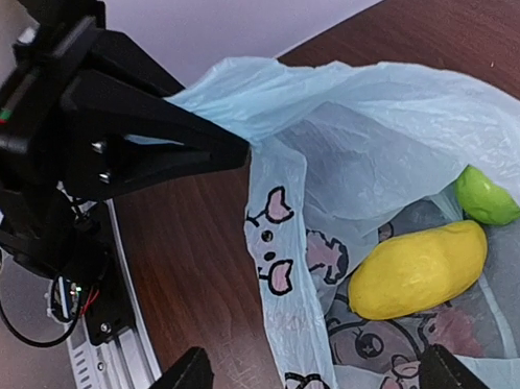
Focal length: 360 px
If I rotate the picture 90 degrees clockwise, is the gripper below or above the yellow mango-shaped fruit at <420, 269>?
above
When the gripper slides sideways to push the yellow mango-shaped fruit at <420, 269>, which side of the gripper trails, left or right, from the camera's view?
left
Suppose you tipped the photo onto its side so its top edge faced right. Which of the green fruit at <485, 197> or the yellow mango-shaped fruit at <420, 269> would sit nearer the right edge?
the green fruit
